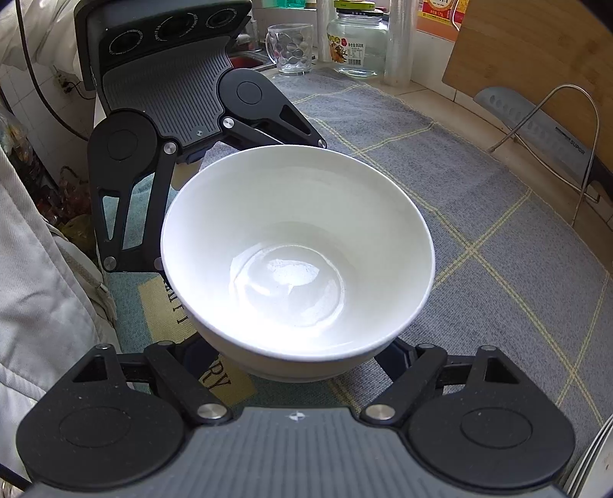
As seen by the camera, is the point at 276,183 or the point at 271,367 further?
the point at 276,183

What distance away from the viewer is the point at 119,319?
193 millimetres

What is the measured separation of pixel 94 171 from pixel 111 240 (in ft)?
0.13

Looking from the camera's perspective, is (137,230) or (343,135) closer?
(137,230)

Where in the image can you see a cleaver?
(536, 130)

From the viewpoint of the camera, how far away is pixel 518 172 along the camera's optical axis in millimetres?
267

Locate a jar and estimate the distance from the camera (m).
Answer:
[356, 42], 0.364 m

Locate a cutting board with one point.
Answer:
(536, 58)

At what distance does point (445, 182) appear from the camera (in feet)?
0.84

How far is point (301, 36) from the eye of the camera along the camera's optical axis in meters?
0.37

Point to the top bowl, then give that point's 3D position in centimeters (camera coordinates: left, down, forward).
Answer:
(299,268), at (-0.1, 0.3, 14.1)

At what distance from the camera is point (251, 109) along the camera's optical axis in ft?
0.52

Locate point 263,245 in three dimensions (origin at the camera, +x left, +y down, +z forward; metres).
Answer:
(0.017, -0.009, 0.143)

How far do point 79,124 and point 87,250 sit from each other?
847 mm

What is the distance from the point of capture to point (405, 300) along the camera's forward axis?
100mm

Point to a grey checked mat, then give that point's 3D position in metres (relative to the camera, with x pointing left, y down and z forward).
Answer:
(479, 215), at (-0.175, -0.046, 0.230)

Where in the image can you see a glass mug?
(291,48)

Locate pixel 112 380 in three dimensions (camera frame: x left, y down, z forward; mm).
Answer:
(51, 33, 62)

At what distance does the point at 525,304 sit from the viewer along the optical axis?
177mm

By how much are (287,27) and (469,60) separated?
0.33 meters

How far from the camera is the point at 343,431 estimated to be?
4.9 centimetres

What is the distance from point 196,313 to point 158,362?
21 millimetres

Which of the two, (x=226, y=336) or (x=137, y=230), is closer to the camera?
(x=226, y=336)
